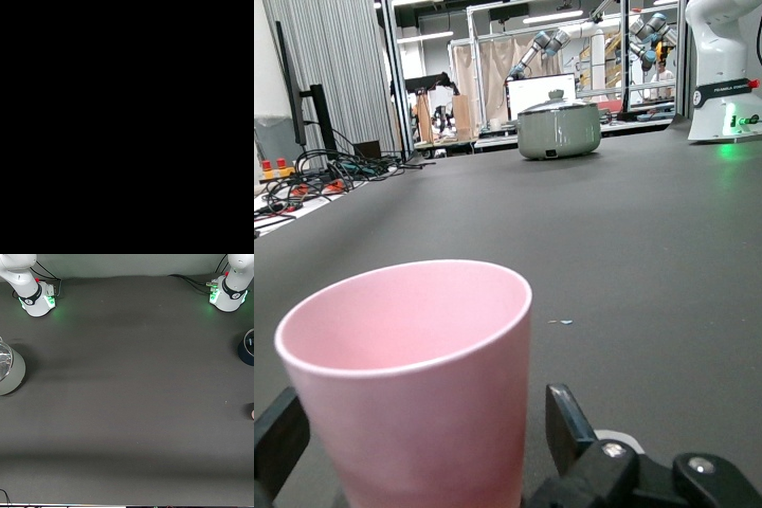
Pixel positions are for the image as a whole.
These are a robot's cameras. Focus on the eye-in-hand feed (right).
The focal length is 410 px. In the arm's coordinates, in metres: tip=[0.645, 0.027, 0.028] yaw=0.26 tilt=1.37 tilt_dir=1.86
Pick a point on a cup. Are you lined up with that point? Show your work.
Cup: at (411, 386)
Spot straight below the gripper: (429, 413)
Gap right in the picture ≈ 0.009 m (as if seen from straight overhead; perspective puts the point's pixel left of the landing spot)
Gap up in the picture ≈ -0.063 m (as if seen from straight overhead; perspective puts the point's pixel above the landing spot)
Picture right, in the arm's axes = (cos(yaw), sin(yaw)) = (cos(0.26), sin(0.26)) = (0.966, 0.257)
Picture up, in the arm's axes = (-sin(yaw), cos(yaw)) = (-0.257, 0.966)
Move = gap right * picture right + gap up * picture up = 0.009 * (0.966, 0.257) + (-0.063) * (-0.257, 0.966) = (0.025, -0.059) m
Goal = tip + move = (0.645, 0.027) + (0.025, -0.059) = (0.670, -0.032) m
Distance to move = sqrt(0.025^2 + (-0.059)^2) = 0.064 m
Lined up (within 0.02 m)? 0.064 >= 0.02, so no
